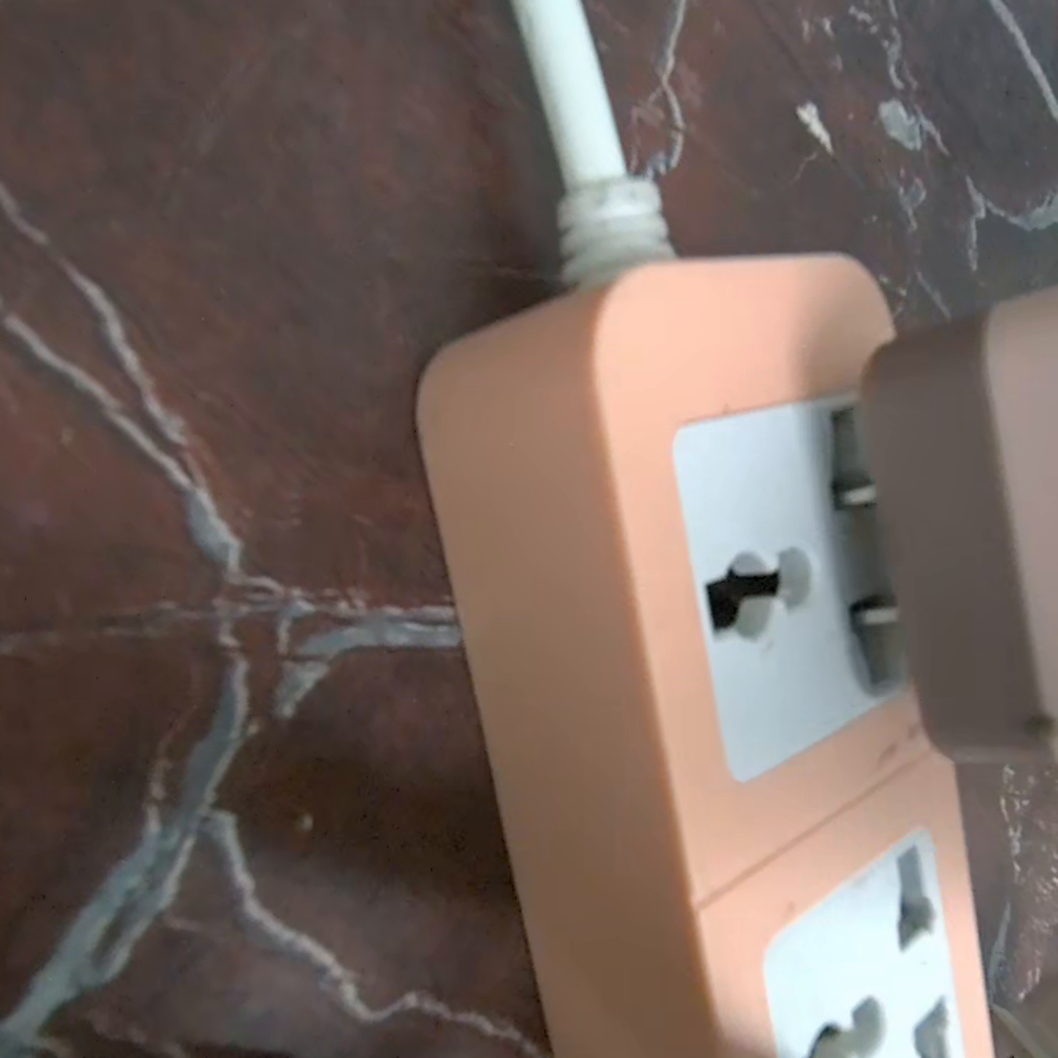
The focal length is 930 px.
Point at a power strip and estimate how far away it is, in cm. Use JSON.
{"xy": [720, 771], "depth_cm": 9.1}
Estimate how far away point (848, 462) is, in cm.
10.2
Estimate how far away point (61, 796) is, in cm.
8.2
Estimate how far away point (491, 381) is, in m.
0.09
